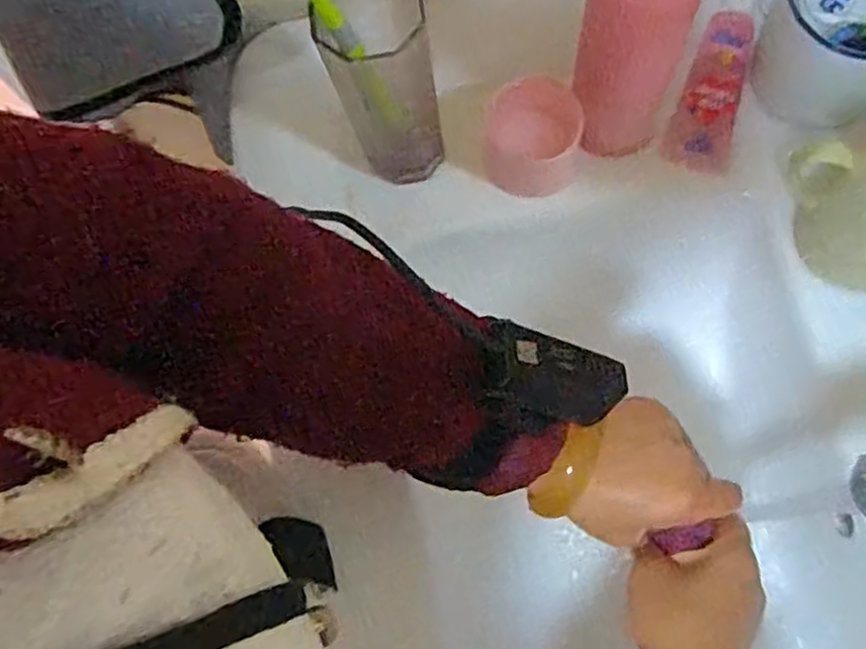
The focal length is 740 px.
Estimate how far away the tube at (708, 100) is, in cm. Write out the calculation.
Edges: (730, 9), (689, 168)
Physical span ≈ 11.3 cm
Span in the image = √((730 − 689)² + (168 − 9)²) = 164 px
Distance from the camera = focal length × physical span / span in the image = 740 × 11.3 / 164 = 51.0 cm
